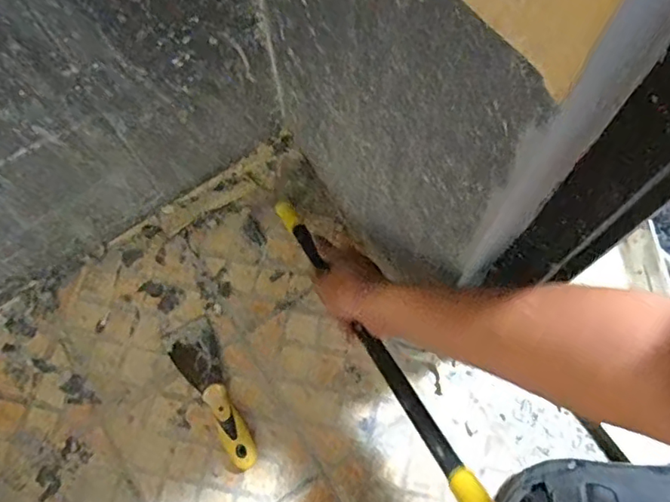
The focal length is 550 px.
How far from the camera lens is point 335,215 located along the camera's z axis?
763 millimetres

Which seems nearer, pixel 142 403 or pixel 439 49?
pixel 439 49

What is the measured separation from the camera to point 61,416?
2.241 feet

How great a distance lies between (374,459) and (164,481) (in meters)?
0.252

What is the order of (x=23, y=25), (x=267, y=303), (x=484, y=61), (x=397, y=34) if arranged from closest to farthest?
(x=484, y=61)
(x=397, y=34)
(x=23, y=25)
(x=267, y=303)

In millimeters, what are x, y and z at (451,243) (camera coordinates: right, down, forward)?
(100, -6, 473)

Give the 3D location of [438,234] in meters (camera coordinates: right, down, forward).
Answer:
(0.092, -0.015, 0.486)

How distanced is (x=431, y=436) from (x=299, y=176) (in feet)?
1.332

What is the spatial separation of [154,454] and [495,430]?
415mm

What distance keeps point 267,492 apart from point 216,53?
50.7 cm

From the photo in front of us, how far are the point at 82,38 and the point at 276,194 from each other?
1.075 ft

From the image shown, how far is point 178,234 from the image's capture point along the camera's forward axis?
0.760 m

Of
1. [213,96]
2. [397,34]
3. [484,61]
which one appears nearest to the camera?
[484,61]

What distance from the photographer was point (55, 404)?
2.260ft

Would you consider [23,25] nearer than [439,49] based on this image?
No

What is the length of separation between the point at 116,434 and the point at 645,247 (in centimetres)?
68.1

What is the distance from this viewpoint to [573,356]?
36.4 centimetres

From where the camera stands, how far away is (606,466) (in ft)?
1.952

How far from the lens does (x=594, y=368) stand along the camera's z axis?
1.164 ft

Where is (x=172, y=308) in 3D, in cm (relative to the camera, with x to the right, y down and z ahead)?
(-21.5, 7.6, 72.6)

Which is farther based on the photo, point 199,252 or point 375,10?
point 199,252

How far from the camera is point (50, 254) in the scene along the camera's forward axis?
2.313ft

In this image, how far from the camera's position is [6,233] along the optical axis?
63.0 centimetres
